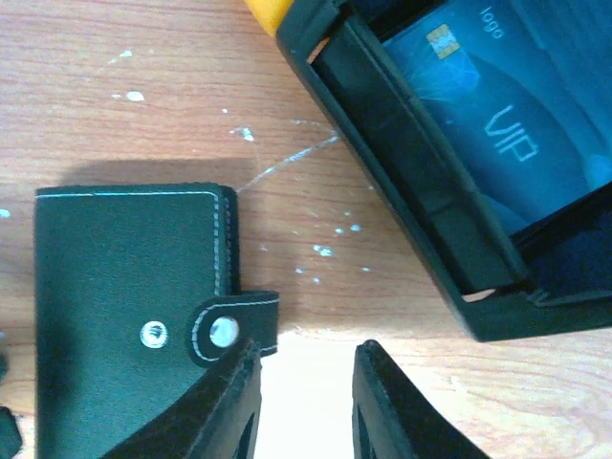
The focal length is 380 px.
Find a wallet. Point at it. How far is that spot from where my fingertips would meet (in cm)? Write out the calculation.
Where the fingertips would meet: pixel (311, 355), depth ≈ 9.6 cm
Wallet: pixel (137, 262), depth ≈ 13.0 cm
Forward = object depth − fingertip depth = 13.0 − 9.6 = 3.4 cm
Right of the fingertips ≈ -6.0 cm
Down from the fingertips ≈ -2.0 cm
Total distance = √(forward² + right² + down²) = √(3.4² + (-6.0)² + (-2.0)²) = 7.2 cm
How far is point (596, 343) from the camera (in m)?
0.147
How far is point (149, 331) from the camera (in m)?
0.129
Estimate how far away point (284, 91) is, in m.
0.152
